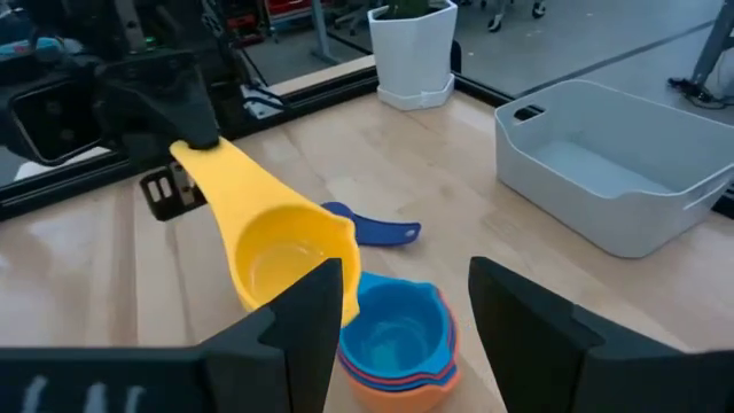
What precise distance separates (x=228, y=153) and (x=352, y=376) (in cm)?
15.2

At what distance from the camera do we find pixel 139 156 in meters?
0.245

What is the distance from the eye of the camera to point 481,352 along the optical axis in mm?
284

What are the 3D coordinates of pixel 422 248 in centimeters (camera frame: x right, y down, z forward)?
(5.4, 4.0, 37.3)

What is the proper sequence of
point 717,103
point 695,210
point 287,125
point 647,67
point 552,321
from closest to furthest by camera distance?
1. point 552,321
2. point 695,210
3. point 287,125
4. point 717,103
5. point 647,67

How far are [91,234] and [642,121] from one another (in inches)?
25.61

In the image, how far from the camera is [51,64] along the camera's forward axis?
226mm

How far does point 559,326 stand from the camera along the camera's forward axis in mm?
65

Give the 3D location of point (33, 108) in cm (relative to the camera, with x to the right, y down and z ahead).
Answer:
(-19.8, -5.9, 21.8)

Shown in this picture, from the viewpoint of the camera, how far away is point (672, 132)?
1.204ft

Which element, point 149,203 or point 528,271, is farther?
point 528,271

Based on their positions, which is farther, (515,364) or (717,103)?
(717,103)

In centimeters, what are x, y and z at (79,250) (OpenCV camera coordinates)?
(-34.4, 5.0, 43.8)

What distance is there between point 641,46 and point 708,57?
0.664 m

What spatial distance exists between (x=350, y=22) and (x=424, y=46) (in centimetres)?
371.8

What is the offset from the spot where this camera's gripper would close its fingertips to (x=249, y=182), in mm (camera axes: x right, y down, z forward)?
(-74, -32, 89)

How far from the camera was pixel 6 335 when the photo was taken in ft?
1.165

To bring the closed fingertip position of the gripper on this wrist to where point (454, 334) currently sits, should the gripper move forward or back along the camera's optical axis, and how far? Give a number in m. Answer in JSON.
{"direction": "forward", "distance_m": 0.129}

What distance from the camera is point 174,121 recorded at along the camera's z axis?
0.688 ft

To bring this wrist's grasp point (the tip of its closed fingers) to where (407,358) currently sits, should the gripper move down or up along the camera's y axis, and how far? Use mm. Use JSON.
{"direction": "down", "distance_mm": 85}

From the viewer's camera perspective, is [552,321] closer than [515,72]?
Yes

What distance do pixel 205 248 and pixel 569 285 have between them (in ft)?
1.206

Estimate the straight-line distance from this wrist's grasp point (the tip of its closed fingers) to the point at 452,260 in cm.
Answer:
25.9

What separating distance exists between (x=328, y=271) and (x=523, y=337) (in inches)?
1.85

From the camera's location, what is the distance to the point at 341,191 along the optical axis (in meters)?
0.462

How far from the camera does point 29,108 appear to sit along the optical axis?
21.6 centimetres

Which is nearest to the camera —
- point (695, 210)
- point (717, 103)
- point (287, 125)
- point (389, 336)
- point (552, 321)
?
point (552, 321)
